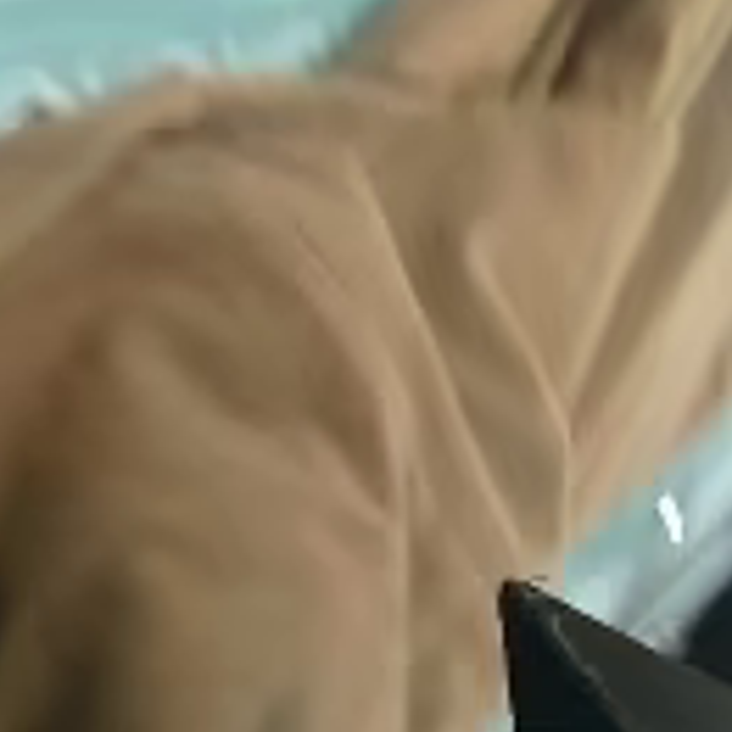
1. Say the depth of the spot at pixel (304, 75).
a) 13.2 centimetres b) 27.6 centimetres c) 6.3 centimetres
b
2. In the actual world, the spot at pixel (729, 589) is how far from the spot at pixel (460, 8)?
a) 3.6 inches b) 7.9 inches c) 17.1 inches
c
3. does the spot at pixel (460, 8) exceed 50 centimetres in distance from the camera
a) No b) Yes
a
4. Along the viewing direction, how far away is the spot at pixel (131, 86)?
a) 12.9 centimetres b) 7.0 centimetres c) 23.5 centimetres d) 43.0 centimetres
c
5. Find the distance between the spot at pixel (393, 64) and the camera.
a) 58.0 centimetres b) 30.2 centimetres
b
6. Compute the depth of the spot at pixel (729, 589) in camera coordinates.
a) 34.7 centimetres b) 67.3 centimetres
b
